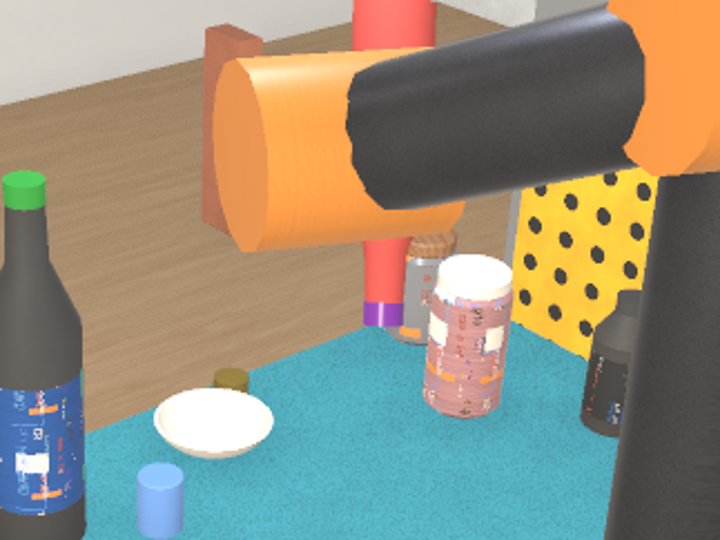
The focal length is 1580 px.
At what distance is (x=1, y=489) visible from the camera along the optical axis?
1.187m

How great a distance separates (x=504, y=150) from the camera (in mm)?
750

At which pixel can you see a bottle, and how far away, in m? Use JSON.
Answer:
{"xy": [32, 387], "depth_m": 1.141}

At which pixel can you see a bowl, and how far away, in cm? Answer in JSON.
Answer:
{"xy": [212, 422], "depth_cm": 139.3}

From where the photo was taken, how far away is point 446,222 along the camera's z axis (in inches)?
33.02

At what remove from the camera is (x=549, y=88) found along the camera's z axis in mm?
727

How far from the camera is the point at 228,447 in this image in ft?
4.458

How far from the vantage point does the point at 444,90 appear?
76.1 centimetres

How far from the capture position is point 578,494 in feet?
4.392

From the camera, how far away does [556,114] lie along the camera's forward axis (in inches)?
28.62
